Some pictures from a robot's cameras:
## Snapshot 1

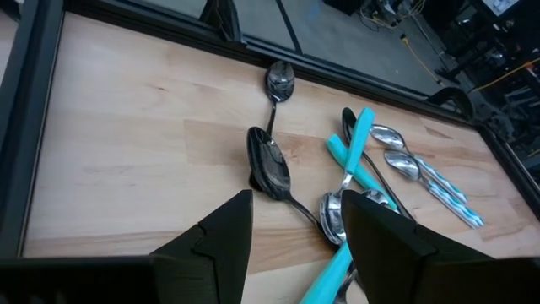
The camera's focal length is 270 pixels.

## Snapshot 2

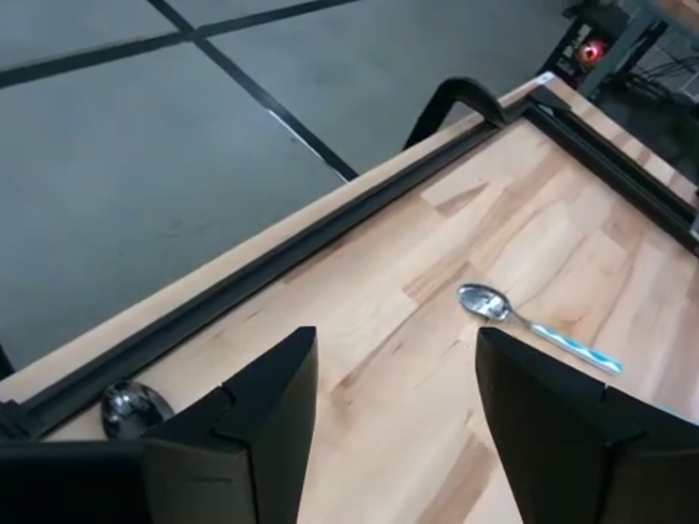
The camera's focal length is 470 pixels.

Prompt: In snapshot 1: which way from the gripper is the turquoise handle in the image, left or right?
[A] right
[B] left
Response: A

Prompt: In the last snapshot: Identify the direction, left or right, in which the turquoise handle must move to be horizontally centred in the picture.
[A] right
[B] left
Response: B

